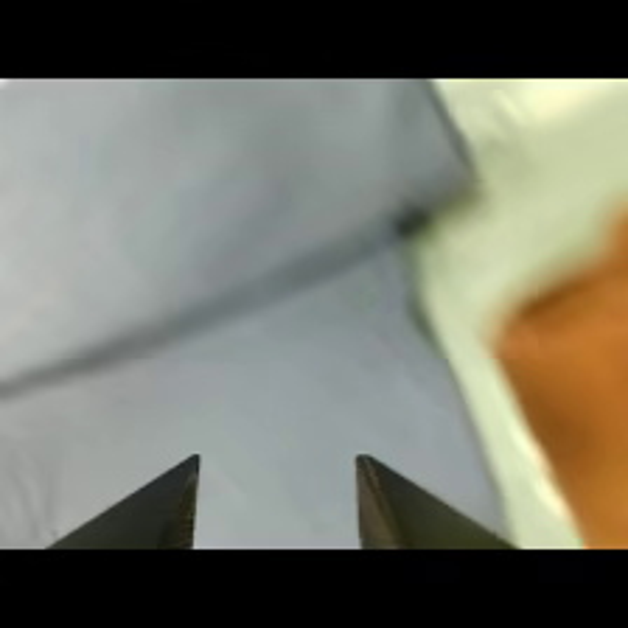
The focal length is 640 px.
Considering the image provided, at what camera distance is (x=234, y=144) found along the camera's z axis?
26.6 centimetres

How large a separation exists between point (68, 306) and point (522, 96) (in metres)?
0.276

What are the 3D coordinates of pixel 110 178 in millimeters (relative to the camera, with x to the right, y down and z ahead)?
(-80, -85, 319)

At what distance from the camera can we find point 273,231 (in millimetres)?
269

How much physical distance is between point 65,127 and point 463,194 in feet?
0.694

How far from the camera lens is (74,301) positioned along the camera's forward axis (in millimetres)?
375

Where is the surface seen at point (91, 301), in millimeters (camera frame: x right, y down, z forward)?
(-103, -27, 366)

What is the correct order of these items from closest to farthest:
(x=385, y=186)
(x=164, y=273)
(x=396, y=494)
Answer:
(x=396, y=494) → (x=385, y=186) → (x=164, y=273)

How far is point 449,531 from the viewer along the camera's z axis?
139mm

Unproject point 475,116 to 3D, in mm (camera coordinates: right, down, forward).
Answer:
(64, -73, 203)

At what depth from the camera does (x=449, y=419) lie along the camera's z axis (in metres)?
0.247

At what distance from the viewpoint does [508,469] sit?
240mm

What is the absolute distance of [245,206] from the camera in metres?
0.274

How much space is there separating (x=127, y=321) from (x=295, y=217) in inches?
5.26

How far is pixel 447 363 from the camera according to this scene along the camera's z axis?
240 mm

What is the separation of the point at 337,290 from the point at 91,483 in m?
0.264

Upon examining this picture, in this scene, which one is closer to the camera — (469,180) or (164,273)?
(469,180)

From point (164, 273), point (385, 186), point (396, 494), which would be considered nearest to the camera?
point (396, 494)

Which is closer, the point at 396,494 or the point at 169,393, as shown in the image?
the point at 396,494

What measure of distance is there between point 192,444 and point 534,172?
0.750 feet

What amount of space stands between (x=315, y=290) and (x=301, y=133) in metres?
0.062

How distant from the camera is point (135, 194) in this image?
1.025 ft

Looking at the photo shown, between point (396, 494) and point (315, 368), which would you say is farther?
point (315, 368)
